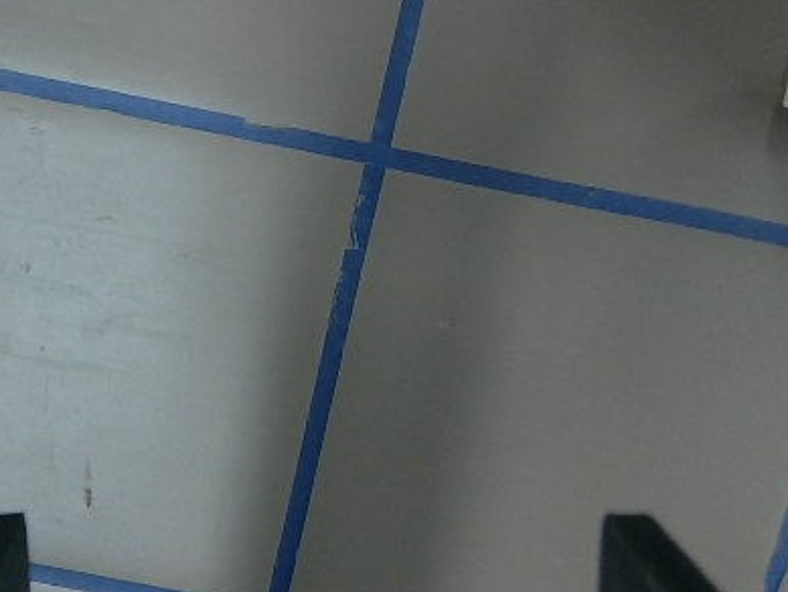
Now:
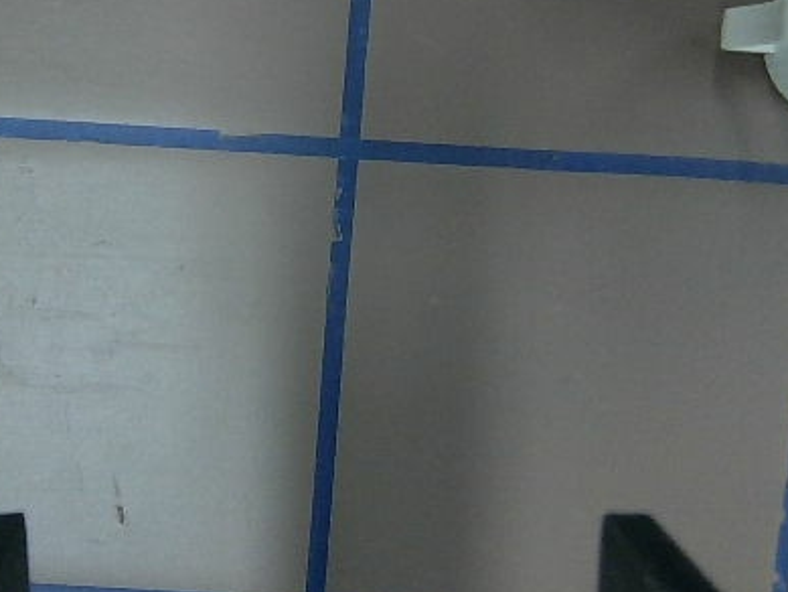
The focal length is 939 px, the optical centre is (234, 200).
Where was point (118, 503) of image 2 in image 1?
[87, 486]
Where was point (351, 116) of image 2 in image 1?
[385, 122]
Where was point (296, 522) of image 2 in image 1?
[268, 529]
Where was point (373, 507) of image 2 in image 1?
[348, 525]
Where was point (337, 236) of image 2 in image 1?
[352, 244]
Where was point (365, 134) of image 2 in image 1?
[397, 143]
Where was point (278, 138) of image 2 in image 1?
[305, 135]
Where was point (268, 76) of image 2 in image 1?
[304, 67]
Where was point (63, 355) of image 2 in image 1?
[51, 328]
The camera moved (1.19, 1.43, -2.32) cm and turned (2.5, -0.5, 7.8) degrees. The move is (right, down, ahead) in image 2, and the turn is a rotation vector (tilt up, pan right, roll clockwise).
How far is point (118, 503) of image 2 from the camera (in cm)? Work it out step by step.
In image 1: (87, 486)
Lens distortion: small
Without the rotation = (87, 486) rotated by (-2.5, 0.5, -7.8) degrees = (137, 548)
Disparity in y = 548 - 503 = 45 px
Pixels from centre = 548 - 200 = 348 px
Depth = (focal length * move down - pixels from centre * move ahead) / disparity = (939 * 1.43 - 348 * (-2.32)) / 45 = (1342.77 - (-807.36)) / 45 = 2150.13 / 45 = 47.8 cm
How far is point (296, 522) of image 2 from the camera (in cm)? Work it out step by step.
In image 1: (268, 529)
Lens distortion: small
Without the rotation = (268, 529) rotated by (-2.5, 0.5, -7.8) degrees = (325, 567)
Disparity in y = 567 - 522 = 45 px
Pixels from centre = 567 - 200 = 367 px
Depth = (focal length * move down - pixels from centre * move ahead) / disparity = (939 * 1.43 - 367 * (-2.32)) / 45 = (1342.77 - (-851.44)) / 45 = 2194.21 / 45 = 48.8 cm
